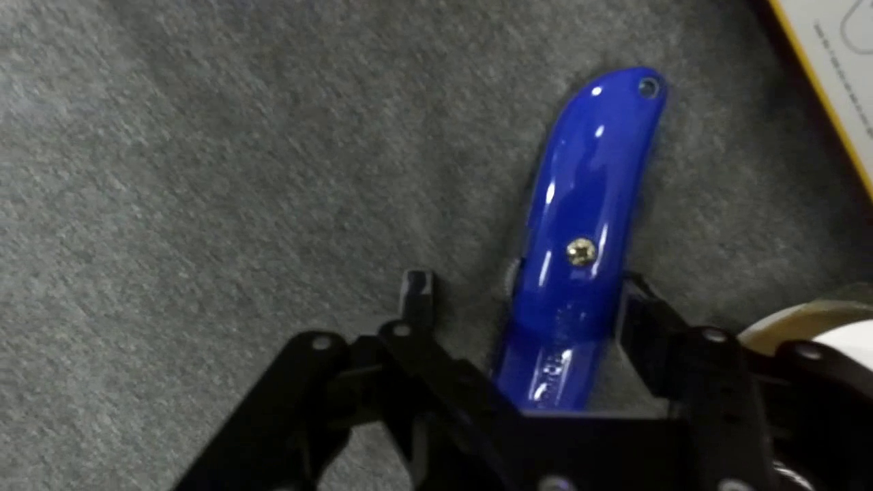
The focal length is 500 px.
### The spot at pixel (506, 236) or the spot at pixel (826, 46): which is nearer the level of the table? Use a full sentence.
Of the spot at pixel (506, 236) and the spot at pixel (826, 46), the spot at pixel (506, 236) is lower.

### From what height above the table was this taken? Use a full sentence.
The camera is 16.2 cm above the table.

